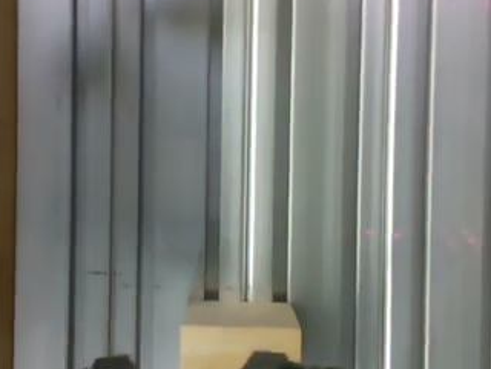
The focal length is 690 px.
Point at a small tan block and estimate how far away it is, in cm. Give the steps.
Location: (230, 331)
Edges: (181, 345), (299, 345)
Size in pixels = 299 - 181 = 118 px
True size ≈ 5.8 cm
Depth = focal length × true size / size in pixels = 690 × 5.8 / 118 = 33.9 cm
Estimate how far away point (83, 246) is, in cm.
40.6
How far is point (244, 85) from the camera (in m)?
0.40
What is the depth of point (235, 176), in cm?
40.3
